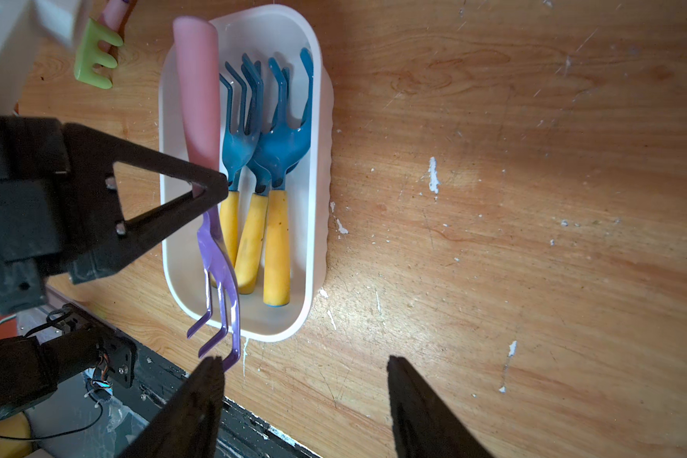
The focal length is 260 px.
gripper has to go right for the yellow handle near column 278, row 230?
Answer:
no
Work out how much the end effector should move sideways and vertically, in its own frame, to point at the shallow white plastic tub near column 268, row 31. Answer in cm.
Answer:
3.6 to the left, 12.5 up
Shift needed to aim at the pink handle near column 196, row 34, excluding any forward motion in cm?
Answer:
6.8 to the left, 11.3 up
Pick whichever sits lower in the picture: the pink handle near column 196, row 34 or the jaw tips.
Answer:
the jaw tips
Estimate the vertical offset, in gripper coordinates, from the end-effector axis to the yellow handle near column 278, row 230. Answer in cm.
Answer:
2.3 down
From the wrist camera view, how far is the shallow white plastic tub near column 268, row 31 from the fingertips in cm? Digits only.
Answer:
23.1
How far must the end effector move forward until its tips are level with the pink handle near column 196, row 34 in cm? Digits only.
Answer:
11.7
